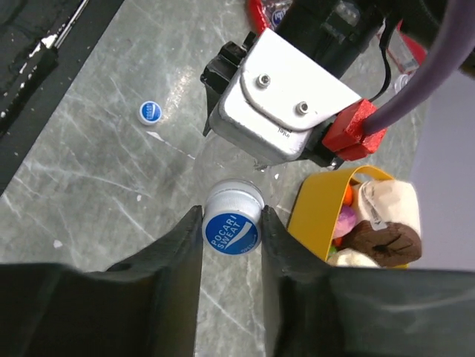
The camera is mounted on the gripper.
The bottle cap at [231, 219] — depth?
Approximately 12.8 centimeters.
